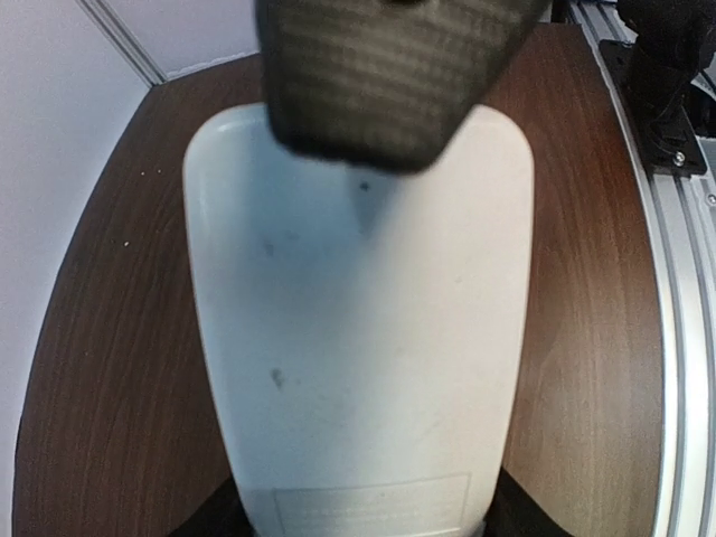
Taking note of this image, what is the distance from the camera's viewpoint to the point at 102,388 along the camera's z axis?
1.057 ft

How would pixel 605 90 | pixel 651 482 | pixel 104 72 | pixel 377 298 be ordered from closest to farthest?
pixel 377 298
pixel 651 482
pixel 605 90
pixel 104 72

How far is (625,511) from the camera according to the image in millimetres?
176

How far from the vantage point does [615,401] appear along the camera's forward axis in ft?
0.682

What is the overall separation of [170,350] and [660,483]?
16.23 inches

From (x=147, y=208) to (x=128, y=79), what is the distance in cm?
36.9

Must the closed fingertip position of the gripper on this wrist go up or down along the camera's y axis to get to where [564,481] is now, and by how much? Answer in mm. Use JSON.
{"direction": "down", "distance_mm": 78}

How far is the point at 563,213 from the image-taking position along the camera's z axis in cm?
26.9

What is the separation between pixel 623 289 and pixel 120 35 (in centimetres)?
83.7

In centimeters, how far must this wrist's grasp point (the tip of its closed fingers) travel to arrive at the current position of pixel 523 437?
16.8

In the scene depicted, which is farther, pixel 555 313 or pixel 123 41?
pixel 123 41

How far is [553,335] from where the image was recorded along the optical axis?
0.238m

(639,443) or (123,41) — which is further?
(123,41)

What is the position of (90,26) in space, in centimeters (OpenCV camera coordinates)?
(-49.3, -45.0, 43.7)

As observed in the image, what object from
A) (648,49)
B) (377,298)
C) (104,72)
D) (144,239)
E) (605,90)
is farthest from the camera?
(104,72)

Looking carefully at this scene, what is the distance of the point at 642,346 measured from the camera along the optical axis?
21.5cm

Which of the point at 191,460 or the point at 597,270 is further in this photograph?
the point at 191,460

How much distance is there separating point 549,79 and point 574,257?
0.209 metres

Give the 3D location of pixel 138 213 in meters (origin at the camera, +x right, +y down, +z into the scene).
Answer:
(-0.288, -0.084, 0.409)

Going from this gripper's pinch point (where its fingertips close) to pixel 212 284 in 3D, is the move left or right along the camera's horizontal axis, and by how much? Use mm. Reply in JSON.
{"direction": "left", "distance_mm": 23}

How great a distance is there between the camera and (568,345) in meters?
0.232

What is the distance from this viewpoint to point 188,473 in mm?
264

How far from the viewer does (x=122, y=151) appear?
49.1 centimetres

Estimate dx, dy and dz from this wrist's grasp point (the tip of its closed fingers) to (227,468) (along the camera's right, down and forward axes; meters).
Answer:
(-0.112, 0.096, 0.166)

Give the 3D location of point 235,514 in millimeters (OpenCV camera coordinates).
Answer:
(-26, 46, 61)

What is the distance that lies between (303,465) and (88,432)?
0.404 m

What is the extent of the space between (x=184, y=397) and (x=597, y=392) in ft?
1.072
